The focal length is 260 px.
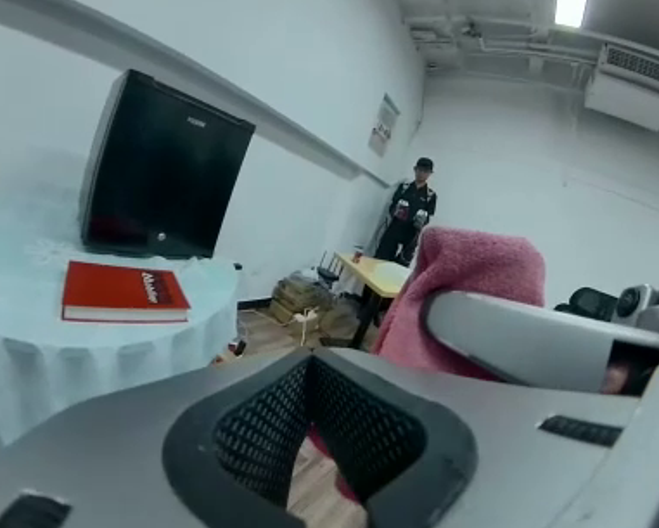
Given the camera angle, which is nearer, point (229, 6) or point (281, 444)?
point (281, 444)

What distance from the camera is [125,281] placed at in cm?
47.0

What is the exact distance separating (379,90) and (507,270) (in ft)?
8.110

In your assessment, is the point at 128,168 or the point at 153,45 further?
the point at 153,45

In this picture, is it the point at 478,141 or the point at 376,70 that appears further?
the point at 478,141

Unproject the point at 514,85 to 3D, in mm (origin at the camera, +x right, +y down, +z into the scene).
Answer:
(2128, -1883, 2154)

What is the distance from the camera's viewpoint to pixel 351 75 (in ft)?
5.385

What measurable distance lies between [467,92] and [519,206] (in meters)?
1.438

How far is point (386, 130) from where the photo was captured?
7.682 feet

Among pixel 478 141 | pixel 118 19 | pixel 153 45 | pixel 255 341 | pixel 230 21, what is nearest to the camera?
pixel 118 19

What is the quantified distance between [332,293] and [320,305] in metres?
0.180

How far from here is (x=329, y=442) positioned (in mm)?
99

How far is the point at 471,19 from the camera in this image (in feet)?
4.905

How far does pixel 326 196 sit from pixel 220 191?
1.590 meters

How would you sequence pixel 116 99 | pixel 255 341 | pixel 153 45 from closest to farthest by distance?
pixel 116 99 < pixel 153 45 < pixel 255 341

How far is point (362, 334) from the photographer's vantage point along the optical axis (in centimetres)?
207.5

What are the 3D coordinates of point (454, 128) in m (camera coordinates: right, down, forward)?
(1.468, -1.503, 2.597)

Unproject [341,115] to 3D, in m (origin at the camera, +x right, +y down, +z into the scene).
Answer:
(0.104, -1.118, 1.760)

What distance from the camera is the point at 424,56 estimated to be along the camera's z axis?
2.307 m

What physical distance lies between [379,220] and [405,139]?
40.54 inches

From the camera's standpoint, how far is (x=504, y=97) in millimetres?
2244

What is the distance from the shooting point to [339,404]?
0.300ft

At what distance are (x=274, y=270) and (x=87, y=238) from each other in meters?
1.658
